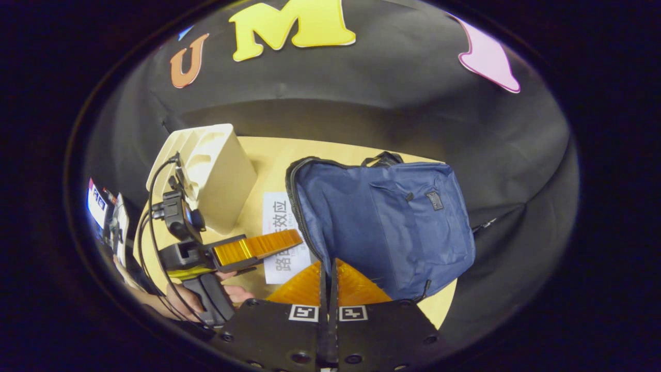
Question: For this image, determine the depth of the spot at (379, 132).
[A] 10 inches
[B] 18 inches
Answer: [B]

Question: In this picture, how far from the camera is the spot at (296, 125)?
[A] 40 inches
[B] 5 inches
[C] 20 inches
[D] 10 inches
Answer: [C]

Question: Of the spot at (447, 128) and the spot at (338, 156), which has the smaller depth?
[A] the spot at (338, 156)
[B] the spot at (447, 128)
Answer: [B]

Question: Quick sanity check: the spot at (463, 143) more than 33 inches out from the camera?
[A] No
[B] Yes
Answer: [A]

Question: What distance separates the spot at (256, 215) from the camera?
[A] 17 inches
[B] 36 inches
[C] 78 inches
Answer: [A]

Question: What depth does the camera see the spot at (246, 91) at?
[A] 11 inches
[B] 15 inches
Answer: [B]

